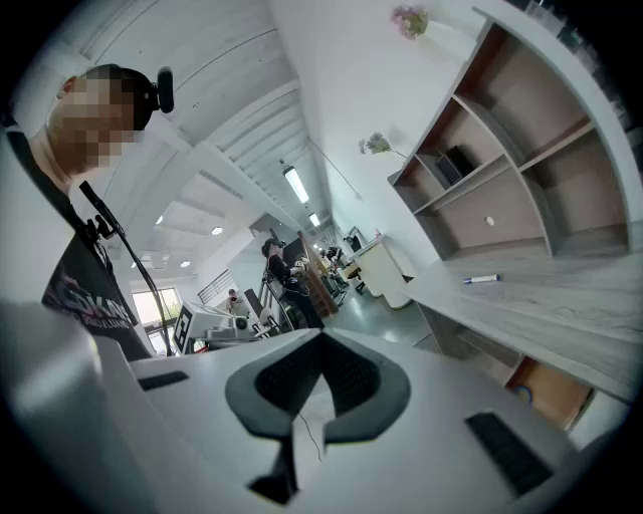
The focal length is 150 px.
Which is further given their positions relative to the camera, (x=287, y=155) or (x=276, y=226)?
(x=276, y=226)

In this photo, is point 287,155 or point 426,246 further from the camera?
point 287,155

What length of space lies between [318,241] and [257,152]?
2291 mm

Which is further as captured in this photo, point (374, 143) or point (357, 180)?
point (357, 180)

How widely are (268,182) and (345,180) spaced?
109.7 cm

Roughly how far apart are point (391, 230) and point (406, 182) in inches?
27.13

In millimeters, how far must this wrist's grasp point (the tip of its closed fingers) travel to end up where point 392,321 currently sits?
1224

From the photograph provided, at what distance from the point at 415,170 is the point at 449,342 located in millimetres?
874

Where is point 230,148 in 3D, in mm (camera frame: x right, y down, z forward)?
(-887, -1078, 1181)

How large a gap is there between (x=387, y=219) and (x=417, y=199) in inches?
24.02

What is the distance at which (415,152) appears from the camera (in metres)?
0.404

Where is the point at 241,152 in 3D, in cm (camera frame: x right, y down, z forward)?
(-82.7, -110.4, 130.4)

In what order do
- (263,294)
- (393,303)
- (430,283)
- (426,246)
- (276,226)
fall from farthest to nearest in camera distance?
(276,226) > (263,294) > (393,303) > (426,246) > (430,283)

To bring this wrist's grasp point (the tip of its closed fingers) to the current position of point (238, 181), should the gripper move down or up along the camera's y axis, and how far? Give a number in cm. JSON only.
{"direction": "up", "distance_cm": 88.8}

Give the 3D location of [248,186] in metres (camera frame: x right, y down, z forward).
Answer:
(-0.854, -0.843, 1.618)

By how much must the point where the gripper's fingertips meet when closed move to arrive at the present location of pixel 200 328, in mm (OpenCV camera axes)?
(-108, 17, 8)

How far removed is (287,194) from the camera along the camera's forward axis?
95.87 inches

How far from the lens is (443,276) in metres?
0.494

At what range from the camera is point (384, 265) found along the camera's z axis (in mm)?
1264

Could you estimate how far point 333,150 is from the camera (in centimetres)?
128.2

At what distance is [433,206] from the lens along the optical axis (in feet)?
1.952

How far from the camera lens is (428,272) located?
0.622 metres

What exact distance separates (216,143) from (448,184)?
172.9 centimetres

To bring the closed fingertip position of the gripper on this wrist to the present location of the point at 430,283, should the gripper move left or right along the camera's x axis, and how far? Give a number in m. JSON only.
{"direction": "right", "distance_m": 0.452}

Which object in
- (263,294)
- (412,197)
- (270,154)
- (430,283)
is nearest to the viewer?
(430,283)

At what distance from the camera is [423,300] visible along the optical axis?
45.6cm

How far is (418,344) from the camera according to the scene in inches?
27.23
